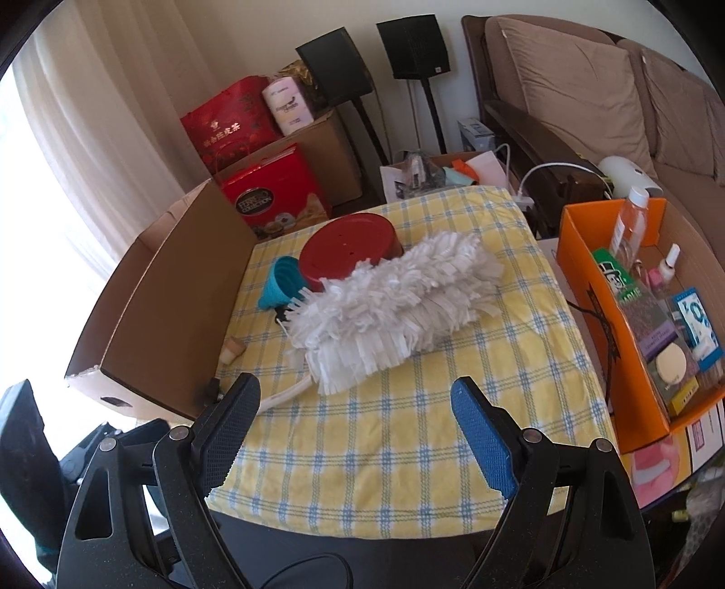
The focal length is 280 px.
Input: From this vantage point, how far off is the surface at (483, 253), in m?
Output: about 0.218 m
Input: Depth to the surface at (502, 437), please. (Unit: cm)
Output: about 6.8 cm
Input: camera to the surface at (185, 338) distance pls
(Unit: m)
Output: about 0.277 m
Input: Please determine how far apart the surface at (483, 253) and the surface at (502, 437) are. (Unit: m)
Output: about 0.183 m
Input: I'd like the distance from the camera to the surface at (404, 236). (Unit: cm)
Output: about 34.3 cm
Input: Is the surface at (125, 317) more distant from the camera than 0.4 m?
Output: no
